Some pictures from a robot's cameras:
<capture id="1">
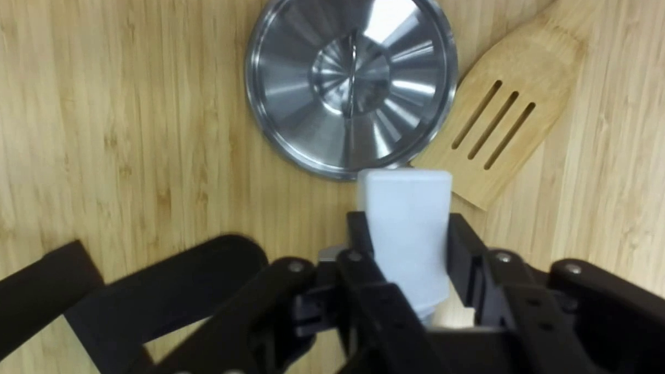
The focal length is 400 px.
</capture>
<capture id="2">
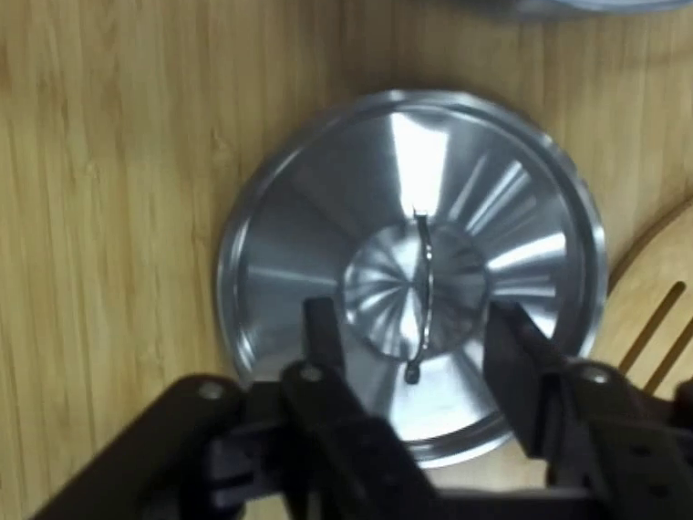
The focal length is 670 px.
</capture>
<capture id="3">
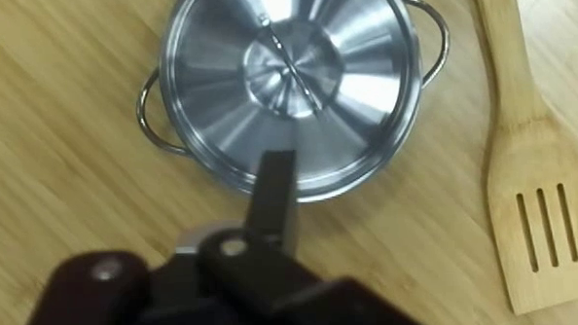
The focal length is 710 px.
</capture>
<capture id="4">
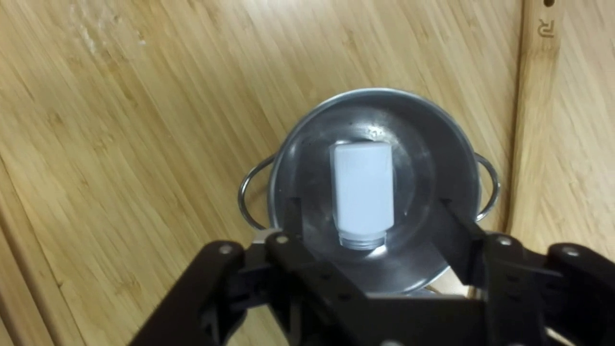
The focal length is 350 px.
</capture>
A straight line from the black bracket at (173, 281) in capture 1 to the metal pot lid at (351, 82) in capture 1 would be 0.17 m long.
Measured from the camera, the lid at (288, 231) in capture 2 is 0.20 m away.
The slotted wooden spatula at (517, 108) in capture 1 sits 0.23 m from the camera.
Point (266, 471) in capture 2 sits 0.12 m from the camera.
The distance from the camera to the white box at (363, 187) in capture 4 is 0.20 m.
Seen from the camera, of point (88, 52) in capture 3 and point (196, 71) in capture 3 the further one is point (88, 52) in capture 3.
